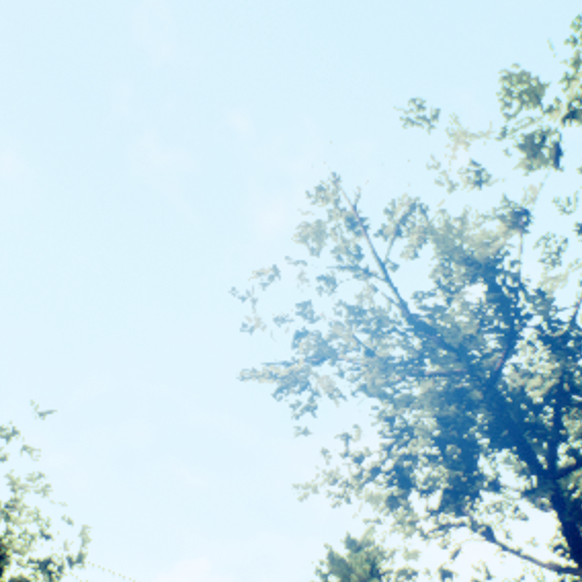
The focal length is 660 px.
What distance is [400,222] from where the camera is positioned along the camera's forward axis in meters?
19.7

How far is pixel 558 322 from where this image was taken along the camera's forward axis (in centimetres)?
1789

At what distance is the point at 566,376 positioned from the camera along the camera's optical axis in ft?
53.6

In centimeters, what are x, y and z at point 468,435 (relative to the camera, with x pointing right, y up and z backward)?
(534, -449, -2013)

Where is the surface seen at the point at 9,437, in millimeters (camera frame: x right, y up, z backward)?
(-13928, -7310, -30914)

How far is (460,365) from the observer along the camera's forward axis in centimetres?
1745

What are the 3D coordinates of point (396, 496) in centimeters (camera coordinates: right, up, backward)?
(369, -739, -2308)

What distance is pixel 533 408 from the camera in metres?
18.3

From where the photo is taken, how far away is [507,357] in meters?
19.3

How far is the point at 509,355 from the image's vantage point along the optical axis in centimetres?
1922

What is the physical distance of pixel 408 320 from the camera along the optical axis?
19.1m

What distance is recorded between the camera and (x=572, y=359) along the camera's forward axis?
1571 cm
